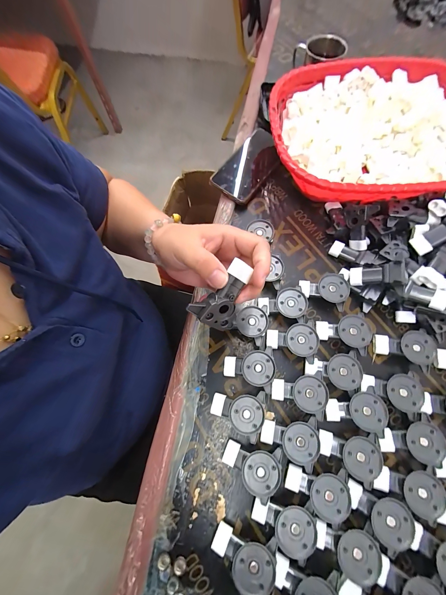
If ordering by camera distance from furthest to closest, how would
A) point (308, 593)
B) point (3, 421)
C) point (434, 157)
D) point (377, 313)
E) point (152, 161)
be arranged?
point (152, 161) → point (434, 157) → point (377, 313) → point (308, 593) → point (3, 421)

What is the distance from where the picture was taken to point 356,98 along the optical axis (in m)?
0.41

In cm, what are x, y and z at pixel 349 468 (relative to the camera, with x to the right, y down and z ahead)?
(14.5, 19.5, 26.9)

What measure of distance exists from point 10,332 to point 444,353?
49.0 cm

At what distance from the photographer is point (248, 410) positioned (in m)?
0.29

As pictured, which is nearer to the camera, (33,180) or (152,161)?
(33,180)

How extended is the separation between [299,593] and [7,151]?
488mm

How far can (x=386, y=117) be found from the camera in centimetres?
40.3

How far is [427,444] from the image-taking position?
27.5 centimetres

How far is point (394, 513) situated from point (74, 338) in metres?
0.38

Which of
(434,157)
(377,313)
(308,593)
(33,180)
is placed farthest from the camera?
(434,157)

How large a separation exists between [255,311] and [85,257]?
215 mm

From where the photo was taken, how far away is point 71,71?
1.11m

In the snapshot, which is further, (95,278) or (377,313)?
(377,313)

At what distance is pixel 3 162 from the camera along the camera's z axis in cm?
18.6

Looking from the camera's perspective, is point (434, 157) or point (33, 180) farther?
point (434, 157)

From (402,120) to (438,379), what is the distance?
0.42 metres

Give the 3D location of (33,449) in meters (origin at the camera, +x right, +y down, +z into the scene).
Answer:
(-0.142, 0.115, 0.177)

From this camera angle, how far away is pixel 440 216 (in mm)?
317

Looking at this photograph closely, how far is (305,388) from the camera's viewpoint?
0.30 m

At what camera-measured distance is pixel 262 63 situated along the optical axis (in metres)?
0.52

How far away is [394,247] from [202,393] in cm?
33.9

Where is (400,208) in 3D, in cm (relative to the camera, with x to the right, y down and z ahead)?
(25.2, -12.6, 33.3)
